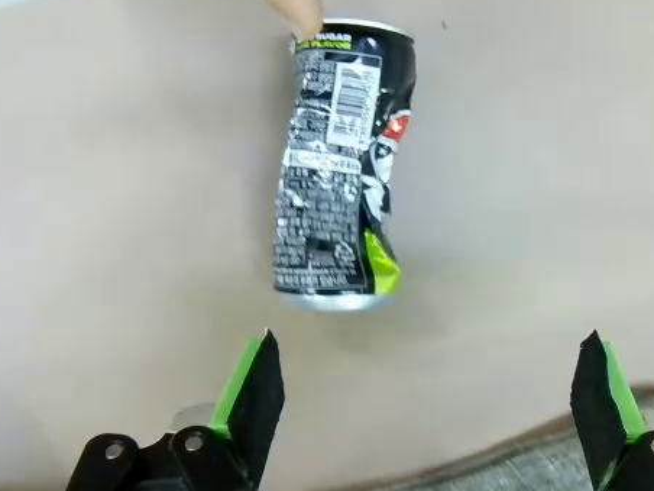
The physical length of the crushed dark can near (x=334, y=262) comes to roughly 11.1 cm.
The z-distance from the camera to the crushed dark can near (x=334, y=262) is 19.4 cm.
